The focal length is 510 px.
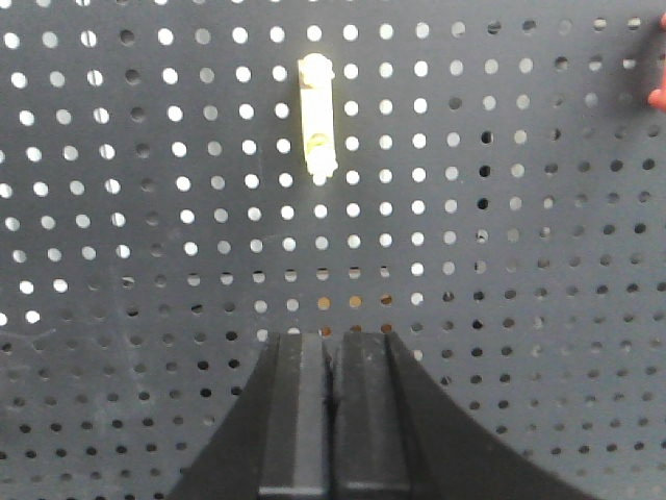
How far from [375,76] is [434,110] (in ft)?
0.104

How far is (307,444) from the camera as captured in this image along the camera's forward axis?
0.077m

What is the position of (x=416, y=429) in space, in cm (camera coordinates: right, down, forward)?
(1.2, 2.8, 7.5)

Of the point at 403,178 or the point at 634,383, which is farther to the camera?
the point at 634,383

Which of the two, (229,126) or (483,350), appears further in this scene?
(483,350)

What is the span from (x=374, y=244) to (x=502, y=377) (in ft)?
0.348

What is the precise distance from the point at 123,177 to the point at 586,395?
0.878ft

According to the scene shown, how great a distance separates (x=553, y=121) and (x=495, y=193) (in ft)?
0.137

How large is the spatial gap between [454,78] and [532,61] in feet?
0.118

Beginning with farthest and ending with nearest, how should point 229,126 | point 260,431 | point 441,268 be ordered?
1. point 441,268
2. point 229,126
3. point 260,431

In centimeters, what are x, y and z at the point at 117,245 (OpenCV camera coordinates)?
(-10.3, 0.5, 24.8)

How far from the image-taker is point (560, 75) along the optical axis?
0.237 meters

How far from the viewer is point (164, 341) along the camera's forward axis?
0.265 meters

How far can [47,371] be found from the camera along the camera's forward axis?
268 millimetres

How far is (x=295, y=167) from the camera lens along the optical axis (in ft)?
0.793

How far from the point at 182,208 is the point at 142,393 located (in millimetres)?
105

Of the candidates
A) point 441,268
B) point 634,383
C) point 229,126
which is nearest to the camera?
point 229,126

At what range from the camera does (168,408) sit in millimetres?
277

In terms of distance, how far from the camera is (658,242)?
262 millimetres

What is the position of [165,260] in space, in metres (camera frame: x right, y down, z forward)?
(-0.081, 0.013, 0.252)

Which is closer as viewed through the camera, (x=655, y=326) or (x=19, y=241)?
(x=19, y=241)

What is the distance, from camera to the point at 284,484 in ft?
0.230

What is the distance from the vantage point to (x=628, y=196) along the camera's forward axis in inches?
10.02
